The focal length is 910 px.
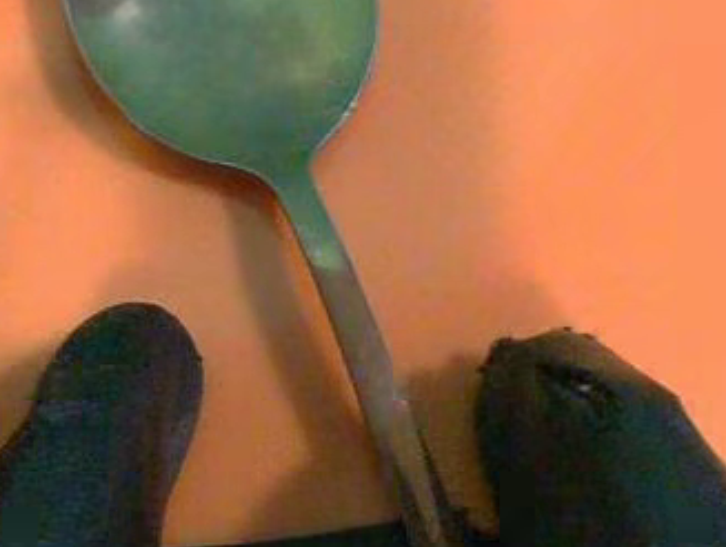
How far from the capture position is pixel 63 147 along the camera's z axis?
0.370 ft

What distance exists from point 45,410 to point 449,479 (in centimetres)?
4.3

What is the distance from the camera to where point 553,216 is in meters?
0.118

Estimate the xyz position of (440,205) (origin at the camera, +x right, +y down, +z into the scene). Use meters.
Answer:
(0.010, -0.008, 0.116)

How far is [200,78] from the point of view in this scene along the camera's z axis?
0.351ft

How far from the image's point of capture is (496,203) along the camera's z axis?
0.386 feet

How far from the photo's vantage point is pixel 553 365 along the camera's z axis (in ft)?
0.288

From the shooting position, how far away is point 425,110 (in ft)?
0.401

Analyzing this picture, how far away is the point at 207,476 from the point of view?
0.097 meters

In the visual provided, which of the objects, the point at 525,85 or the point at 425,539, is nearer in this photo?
the point at 425,539

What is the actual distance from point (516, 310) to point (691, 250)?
0.083ft

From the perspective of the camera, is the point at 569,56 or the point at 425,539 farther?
the point at 569,56

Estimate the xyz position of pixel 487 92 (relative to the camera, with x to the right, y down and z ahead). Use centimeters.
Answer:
(1.6, -2.4, 12.3)

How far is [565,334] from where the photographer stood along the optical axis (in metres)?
0.097

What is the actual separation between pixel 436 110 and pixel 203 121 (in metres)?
0.033

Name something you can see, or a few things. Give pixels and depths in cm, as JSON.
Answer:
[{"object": "spoon", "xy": [251, 52], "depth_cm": 10.8}]

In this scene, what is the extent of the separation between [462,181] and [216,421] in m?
0.045
